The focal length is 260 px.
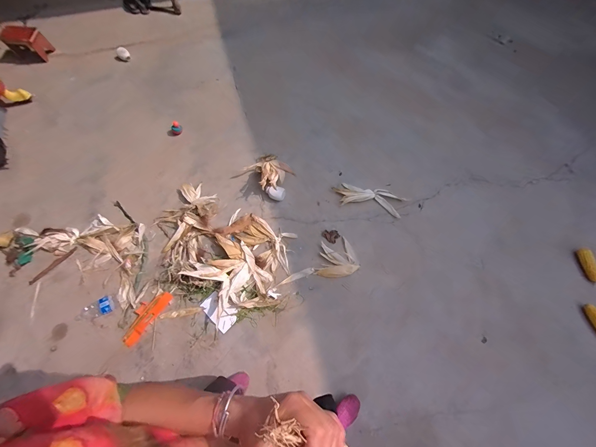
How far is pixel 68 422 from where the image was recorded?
0.24 metres

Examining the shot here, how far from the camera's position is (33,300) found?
4.518 ft

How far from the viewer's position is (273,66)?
1621mm

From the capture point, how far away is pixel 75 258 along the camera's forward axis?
145.6 cm

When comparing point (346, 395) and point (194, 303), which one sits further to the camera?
point (194, 303)

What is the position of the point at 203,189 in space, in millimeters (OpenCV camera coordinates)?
(-573, -208, 1580)

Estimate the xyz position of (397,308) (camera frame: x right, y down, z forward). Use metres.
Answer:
(0.498, 0.423, 1.297)

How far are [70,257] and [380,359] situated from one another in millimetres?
1737

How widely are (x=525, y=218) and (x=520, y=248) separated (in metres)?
0.23

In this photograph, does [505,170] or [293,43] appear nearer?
[293,43]

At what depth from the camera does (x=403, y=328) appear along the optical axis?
1.26 metres

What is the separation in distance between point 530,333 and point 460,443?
0.66 m

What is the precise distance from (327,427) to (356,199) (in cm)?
136.9

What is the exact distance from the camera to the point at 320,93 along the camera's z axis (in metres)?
1.76

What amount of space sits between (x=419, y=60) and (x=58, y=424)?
95.24 inches

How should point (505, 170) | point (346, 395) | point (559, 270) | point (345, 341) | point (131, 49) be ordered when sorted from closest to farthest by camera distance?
point (346, 395), point (345, 341), point (559, 270), point (505, 170), point (131, 49)

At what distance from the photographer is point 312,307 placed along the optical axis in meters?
1.31

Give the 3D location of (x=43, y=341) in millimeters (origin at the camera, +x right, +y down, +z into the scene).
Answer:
(-1265, 589, 1292)

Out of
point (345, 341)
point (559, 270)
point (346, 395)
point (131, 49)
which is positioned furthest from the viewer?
point (131, 49)

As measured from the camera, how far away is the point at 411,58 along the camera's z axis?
1.88 meters

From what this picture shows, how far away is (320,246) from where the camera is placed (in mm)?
1410

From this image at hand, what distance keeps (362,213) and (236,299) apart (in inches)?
33.31

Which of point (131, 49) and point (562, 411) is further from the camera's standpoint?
point (131, 49)
